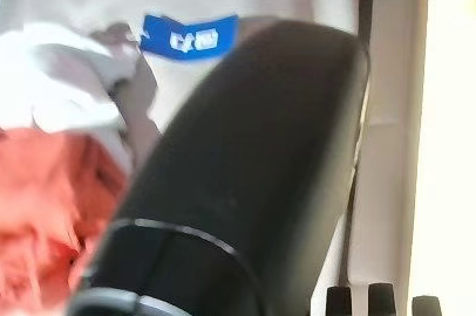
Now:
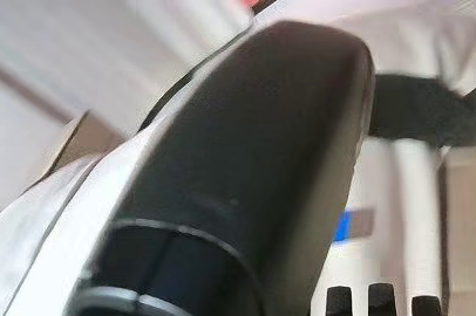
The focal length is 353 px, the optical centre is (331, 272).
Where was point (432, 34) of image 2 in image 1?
out of view
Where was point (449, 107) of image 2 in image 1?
out of view
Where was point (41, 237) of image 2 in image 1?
out of view
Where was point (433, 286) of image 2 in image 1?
hidden
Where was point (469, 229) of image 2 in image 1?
[392, 53]
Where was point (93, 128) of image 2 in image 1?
out of view
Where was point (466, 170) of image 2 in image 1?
out of view
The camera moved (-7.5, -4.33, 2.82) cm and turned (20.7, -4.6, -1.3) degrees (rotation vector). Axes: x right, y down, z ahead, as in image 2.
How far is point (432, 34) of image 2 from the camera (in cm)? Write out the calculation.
Match in image 1: out of view, so can't triangulate
Estimated depth ≈ 63.2 cm
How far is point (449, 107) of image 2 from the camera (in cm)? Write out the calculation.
Match in image 1: out of view, so can't triangulate
Estimated depth ≈ 58.2 cm
